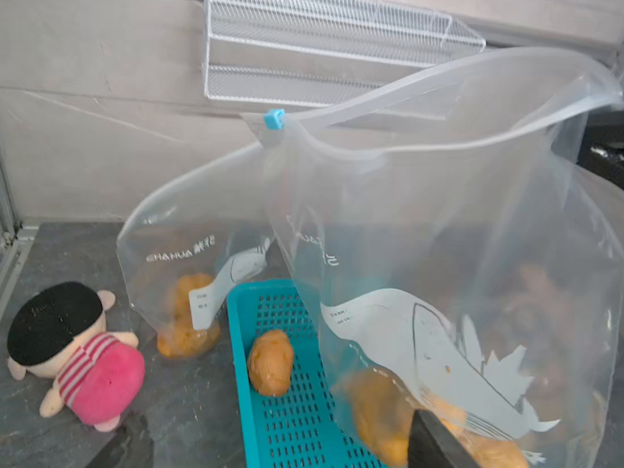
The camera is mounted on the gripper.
vertically in the picture, does the yellow-orange potato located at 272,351 go down or up to reach the teal basket located at 299,451? Answer: down
In this view, is the teal basket located at 299,451 located to the right of the fingertips? True or false? Answer: true
How should the gripper move laterally to back off from the yellow-orange potato: to the right or to the left? Answer: right
